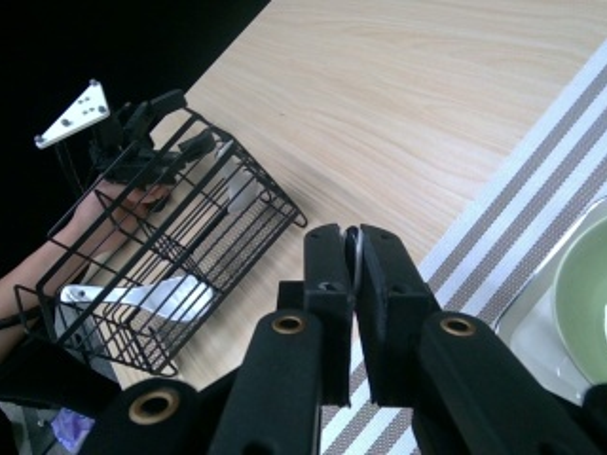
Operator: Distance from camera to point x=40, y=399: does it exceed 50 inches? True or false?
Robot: False
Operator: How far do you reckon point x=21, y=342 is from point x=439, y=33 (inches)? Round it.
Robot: ~24 inches
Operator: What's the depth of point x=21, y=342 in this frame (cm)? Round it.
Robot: ~49 centimeters
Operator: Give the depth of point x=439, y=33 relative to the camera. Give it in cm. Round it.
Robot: ~45 centimeters
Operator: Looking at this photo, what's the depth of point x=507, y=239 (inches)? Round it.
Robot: ~12 inches
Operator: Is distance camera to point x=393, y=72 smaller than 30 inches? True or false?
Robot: True
